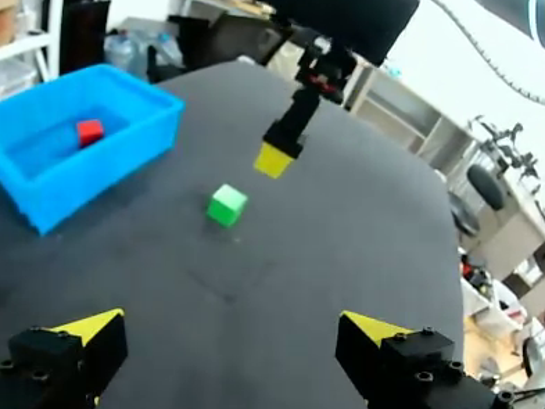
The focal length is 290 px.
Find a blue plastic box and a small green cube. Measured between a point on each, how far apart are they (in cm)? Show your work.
Blue plastic box: at (27, 135), depth ≈ 31.4 cm
Small green cube: at (226, 204), depth ≈ 31.1 cm
Gap across the image ≈ 28.4 cm
Depth gap = 31.4 − 31.1 = 0.3 cm
Total distance = √(gap across the image² + depth gap²) = √(28.4² + 0.3²) = 28.4 cm
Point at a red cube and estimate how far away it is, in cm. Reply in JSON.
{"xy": [90, 131], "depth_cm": 32.1}
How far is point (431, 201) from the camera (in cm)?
55.7
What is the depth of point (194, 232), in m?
0.31
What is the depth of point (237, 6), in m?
2.09
